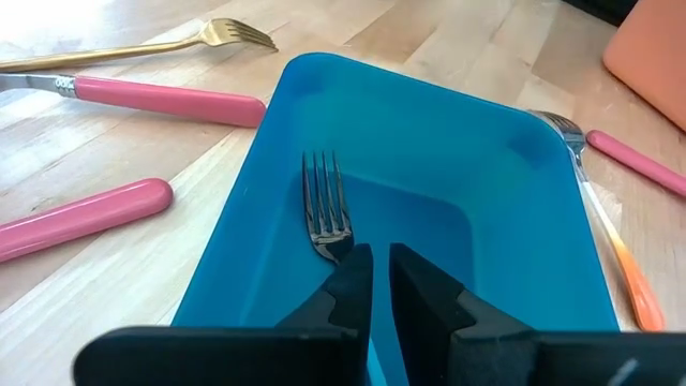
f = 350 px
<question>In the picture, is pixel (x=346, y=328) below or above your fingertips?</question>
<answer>Below</answer>
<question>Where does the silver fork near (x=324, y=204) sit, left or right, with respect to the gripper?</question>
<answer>Left</answer>
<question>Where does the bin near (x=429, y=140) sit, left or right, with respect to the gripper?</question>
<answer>Right</answer>
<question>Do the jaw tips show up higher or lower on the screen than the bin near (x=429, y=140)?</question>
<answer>Lower</answer>
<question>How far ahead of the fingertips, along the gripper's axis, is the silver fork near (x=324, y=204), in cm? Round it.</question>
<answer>Approximately 7 centimeters</answer>
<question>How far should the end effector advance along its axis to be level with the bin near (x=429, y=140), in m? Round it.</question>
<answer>Approximately 0.08 meters</answer>
